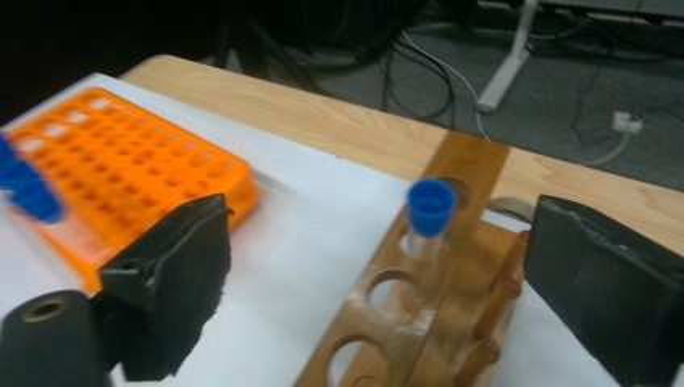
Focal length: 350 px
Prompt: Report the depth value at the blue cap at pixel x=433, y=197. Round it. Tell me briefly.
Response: Roughly 12 cm.

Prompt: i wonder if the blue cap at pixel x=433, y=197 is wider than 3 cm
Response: No

